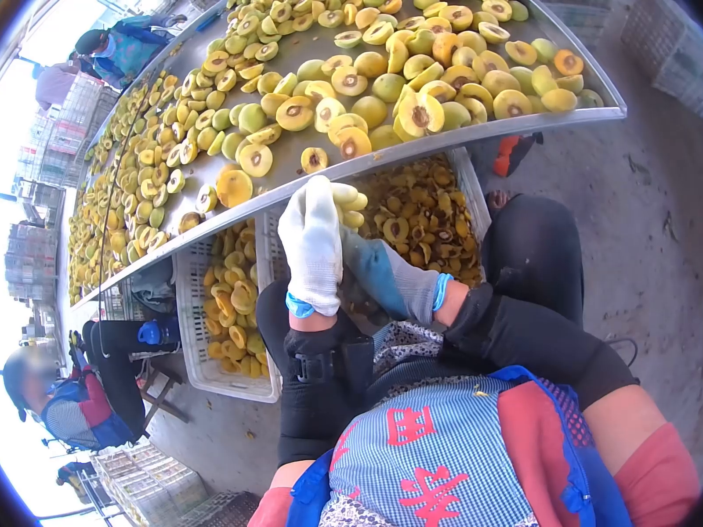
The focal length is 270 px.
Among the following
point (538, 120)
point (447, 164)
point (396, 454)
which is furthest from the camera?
point (447, 164)

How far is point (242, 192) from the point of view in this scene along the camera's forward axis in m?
0.43

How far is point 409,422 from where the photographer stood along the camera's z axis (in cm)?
20.1

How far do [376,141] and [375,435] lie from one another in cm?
36.0

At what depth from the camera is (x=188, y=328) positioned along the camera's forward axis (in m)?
0.70

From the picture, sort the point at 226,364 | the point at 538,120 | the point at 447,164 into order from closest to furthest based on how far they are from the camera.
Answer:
the point at 538,120, the point at 447,164, the point at 226,364

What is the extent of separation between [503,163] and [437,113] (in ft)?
1.45

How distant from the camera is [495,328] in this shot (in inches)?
8.79

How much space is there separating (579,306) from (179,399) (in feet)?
5.24

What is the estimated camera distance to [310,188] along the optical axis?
274mm

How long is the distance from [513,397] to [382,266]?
0.590 ft

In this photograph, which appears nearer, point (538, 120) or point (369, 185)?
point (538, 120)

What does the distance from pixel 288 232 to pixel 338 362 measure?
0.15 m

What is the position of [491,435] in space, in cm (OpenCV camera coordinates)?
(9.8, 12.3, 14.4)

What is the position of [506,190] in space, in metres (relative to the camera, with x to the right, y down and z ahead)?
(0.444, -0.211, 0.667)

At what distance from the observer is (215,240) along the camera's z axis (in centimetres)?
82.3

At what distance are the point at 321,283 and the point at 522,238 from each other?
0.22m

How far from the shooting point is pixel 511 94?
26.8 centimetres

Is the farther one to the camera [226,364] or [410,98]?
[226,364]

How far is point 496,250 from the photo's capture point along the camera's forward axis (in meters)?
0.30

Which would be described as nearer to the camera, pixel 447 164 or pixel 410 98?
pixel 410 98

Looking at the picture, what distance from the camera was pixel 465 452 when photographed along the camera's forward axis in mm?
144

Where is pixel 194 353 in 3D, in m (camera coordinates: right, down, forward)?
(-0.487, 0.279, 0.702)
